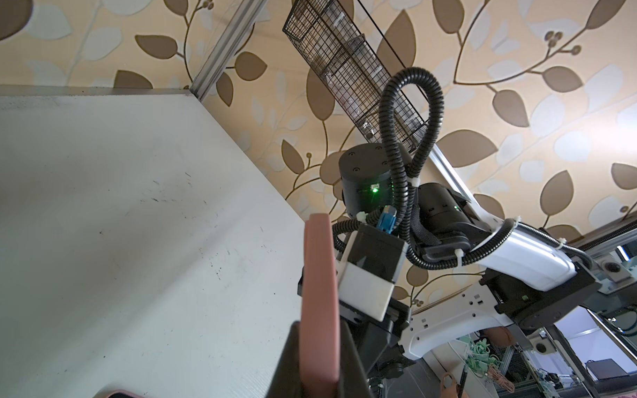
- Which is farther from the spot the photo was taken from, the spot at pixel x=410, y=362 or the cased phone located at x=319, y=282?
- the spot at pixel x=410, y=362
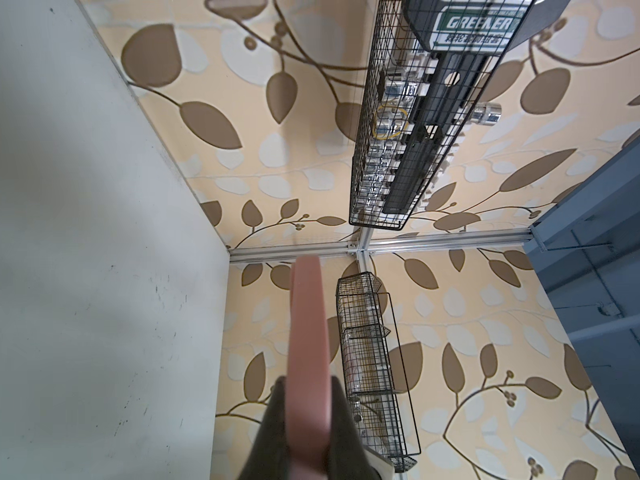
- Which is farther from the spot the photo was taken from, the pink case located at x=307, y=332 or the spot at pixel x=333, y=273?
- the spot at pixel x=333, y=273
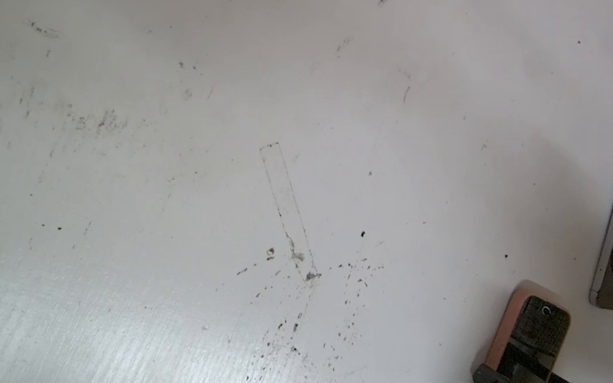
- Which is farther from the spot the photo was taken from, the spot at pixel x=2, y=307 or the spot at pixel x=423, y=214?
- the spot at pixel x=423, y=214
